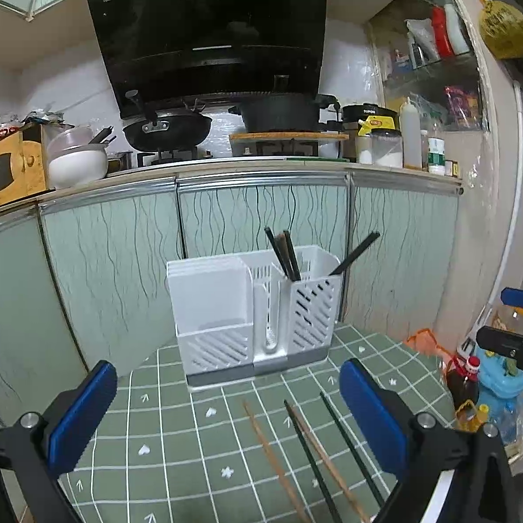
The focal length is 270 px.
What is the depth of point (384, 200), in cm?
62.6
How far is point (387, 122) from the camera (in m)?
0.741
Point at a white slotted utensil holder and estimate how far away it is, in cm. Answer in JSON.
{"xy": [245, 322], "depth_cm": 37.0}
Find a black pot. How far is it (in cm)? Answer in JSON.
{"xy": [276, 112], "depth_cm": 74.3}
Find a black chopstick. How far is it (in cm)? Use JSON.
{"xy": [293, 419], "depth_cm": 33.0}
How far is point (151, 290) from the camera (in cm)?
77.3
